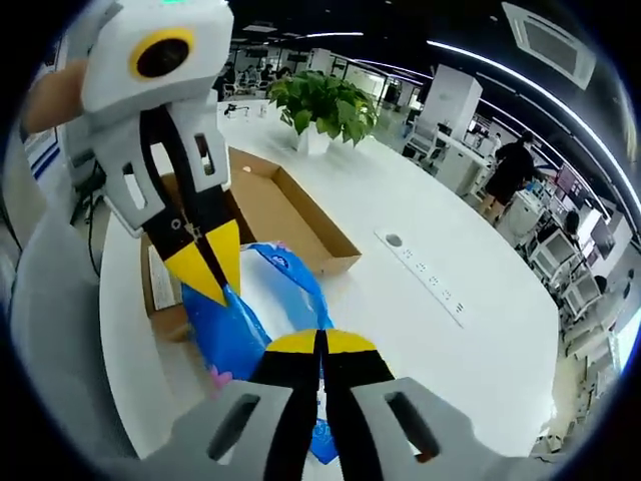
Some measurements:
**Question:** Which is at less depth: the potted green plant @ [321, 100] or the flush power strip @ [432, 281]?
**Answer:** Going with the flush power strip.

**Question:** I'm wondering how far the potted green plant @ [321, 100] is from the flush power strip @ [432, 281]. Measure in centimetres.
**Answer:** About 56.0cm apart.

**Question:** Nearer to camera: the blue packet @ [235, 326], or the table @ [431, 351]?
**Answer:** It's the blue packet.

